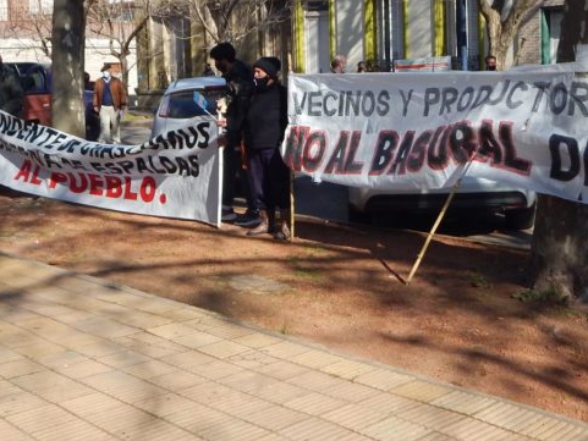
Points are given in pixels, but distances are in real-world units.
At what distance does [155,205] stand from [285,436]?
5765 millimetres

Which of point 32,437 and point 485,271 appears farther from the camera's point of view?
point 485,271

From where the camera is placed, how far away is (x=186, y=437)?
4439 mm

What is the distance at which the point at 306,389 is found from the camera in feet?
16.5

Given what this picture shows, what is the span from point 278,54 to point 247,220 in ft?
63.9

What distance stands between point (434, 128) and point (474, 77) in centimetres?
58

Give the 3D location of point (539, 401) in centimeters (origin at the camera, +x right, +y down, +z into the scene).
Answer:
(126, 92, 484)

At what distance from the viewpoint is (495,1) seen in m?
19.8

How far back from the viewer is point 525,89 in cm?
671

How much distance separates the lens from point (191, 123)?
9.28 meters

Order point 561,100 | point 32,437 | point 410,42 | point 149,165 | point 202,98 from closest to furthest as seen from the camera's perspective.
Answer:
point 32,437 → point 561,100 → point 149,165 → point 202,98 → point 410,42

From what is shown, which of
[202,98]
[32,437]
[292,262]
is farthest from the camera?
[202,98]

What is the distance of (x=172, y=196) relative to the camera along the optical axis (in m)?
9.68

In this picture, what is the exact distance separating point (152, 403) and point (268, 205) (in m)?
4.44

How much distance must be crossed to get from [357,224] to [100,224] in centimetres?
273

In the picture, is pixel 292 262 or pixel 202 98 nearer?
pixel 292 262

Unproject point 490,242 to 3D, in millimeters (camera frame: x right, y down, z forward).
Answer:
(1904, 209, 8984)

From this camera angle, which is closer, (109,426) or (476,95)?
(109,426)

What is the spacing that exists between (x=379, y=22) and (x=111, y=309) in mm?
19422

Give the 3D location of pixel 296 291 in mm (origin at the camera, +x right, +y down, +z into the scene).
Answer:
(22, 524, 7072)

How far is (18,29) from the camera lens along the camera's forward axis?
4430cm

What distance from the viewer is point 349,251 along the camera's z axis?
847 cm

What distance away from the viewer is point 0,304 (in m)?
6.83
